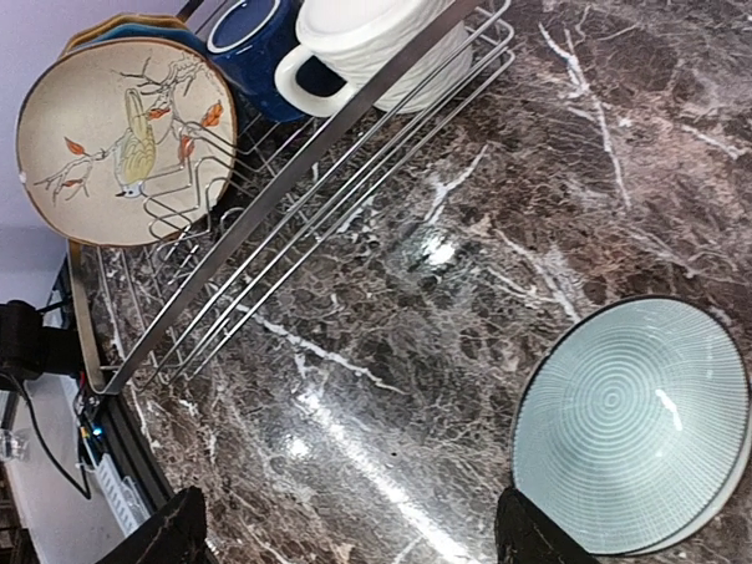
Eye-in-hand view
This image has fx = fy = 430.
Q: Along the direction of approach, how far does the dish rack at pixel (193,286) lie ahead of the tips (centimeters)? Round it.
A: That'd be 16 centimeters.
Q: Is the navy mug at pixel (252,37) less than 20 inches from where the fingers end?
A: yes
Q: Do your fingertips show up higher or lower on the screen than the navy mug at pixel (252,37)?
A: In the photo, the fingertips appear lower than the navy mug at pixel (252,37).
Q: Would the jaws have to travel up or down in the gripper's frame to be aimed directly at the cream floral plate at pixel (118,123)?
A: Move the gripper up.
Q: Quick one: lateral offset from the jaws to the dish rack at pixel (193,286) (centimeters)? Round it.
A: About 9 centimeters to the left.
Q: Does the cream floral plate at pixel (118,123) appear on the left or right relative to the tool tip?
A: That's left.
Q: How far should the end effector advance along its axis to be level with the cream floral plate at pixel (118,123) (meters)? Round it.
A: Roughly 0.27 meters ahead of the tips.
